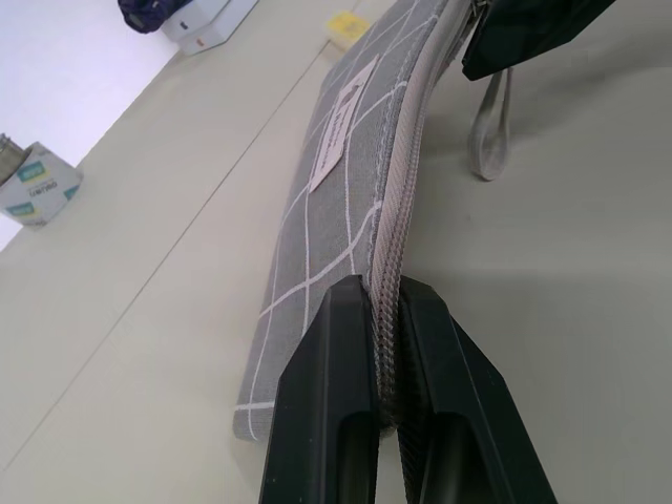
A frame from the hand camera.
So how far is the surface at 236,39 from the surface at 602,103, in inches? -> 19.6 in
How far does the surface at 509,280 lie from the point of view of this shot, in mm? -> 148 mm
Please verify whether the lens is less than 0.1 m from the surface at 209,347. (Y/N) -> N
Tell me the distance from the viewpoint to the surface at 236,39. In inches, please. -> 21.4 in
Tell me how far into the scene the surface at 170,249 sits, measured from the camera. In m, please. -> 0.315 m
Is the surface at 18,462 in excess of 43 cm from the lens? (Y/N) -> N
